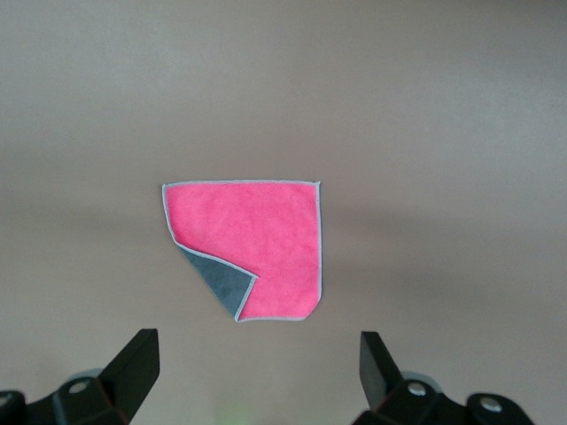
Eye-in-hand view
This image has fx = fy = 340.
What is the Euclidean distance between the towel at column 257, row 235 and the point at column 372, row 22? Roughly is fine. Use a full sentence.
The Euclidean distance from the towel at column 257, row 235 to the point at column 372, row 22 measures 35 centimetres.
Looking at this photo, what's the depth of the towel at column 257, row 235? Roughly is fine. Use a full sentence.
The distance from the camera to the towel at column 257, row 235 is 54 centimetres.
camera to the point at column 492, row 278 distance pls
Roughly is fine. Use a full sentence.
In camera coordinates, the point at column 492, row 278 has a depth of 57 centimetres.
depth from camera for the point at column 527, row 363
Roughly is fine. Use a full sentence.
The point at column 527, row 363 is at a depth of 61 centimetres.
